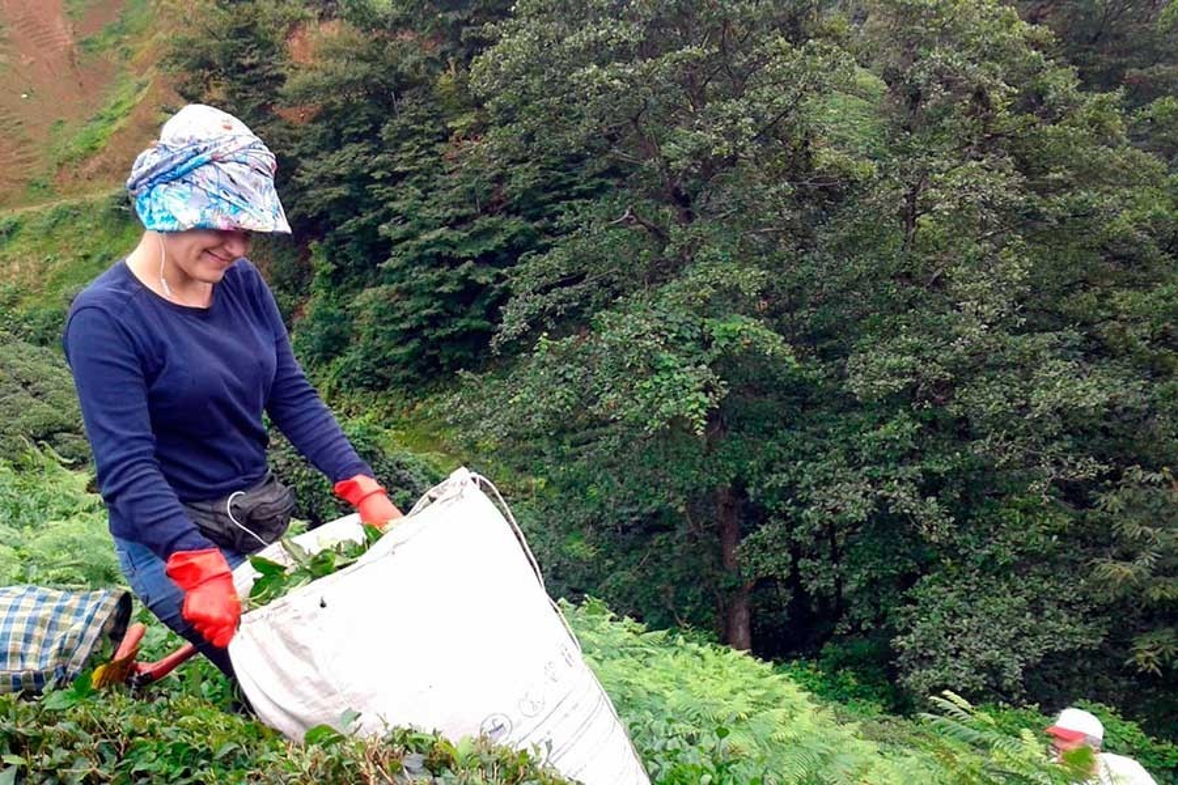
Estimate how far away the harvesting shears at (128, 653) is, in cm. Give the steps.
Edge pixels: (93, 685), (197, 651)
Actual size parallel to the image plane ≈ 29.2 cm
Size in pixels = √((197 − 93)² + (685 − 651)²) = 109 px
Focal length ≈ 960 px
Distance = focal length × actual size / size in pixels = 960 × 29.2 / 109 = 257.2 cm
